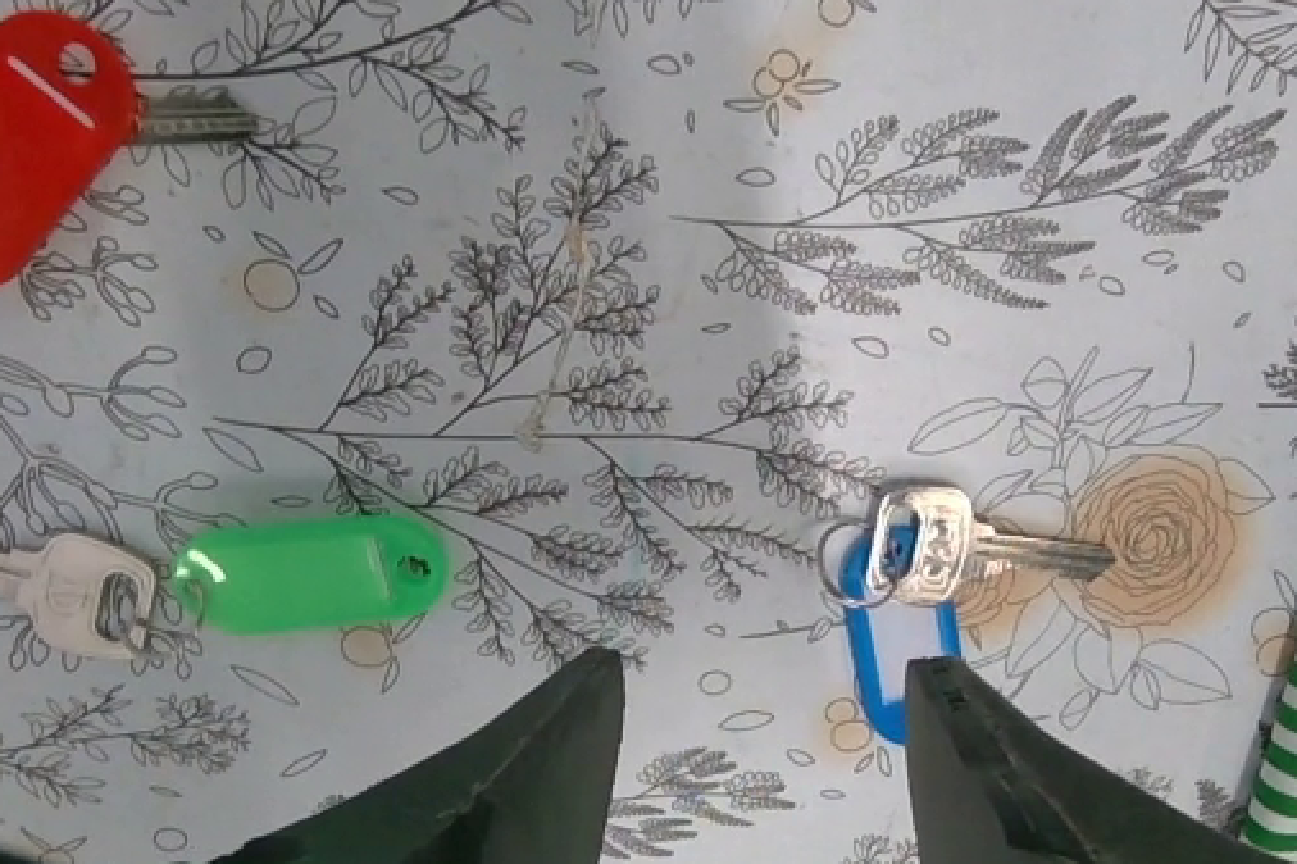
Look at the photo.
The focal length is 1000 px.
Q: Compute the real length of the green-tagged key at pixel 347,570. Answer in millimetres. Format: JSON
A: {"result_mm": 49}
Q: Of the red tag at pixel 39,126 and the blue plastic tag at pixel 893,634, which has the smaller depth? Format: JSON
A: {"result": "red tag"}
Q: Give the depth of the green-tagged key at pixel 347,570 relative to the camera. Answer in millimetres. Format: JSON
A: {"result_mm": 184}
